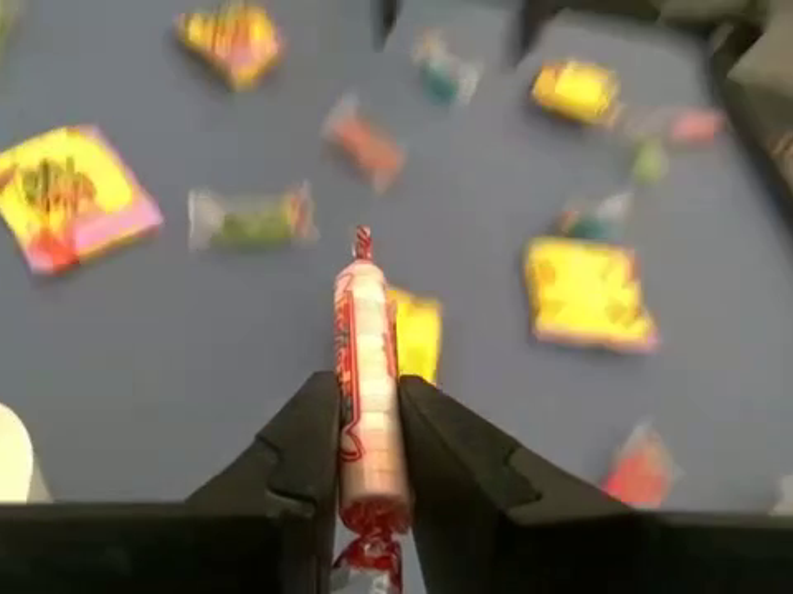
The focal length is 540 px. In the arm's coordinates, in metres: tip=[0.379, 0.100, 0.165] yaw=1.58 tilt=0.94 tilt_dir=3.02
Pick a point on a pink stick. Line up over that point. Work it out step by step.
Pink stick: pixel (362, 388)
Spot straight below the gripper: (373, 390)
Error right in the picture: about -0.005 m
Error up in the picture: about -0.004 m
Picture right, in the arm's axes = (cos(yaw), sin(yaw)) = (cos(1.58), sin(1.58)) = (-0.009, 1.000)
Picture up, in the arm's axes = (-sin(yaw), cos(yaw)) = (-1.000, -0.009)
Move = error right * picture right + error up * picture up = -0.005 * (-0.009, 1.000) + (-0.004) * (-1.000, -0.009) = (0.004, -0.005) m
New position = tip + move = (0.379, 0.100) + (0.004, -0.005) = (0.383, 0.095) m
Length of the move = sqrt(0.004^2 + (-0.005)^2) = 0.006 m
Lined up before the move (within 0.02 m)? 0.006 < 0.02, so yes
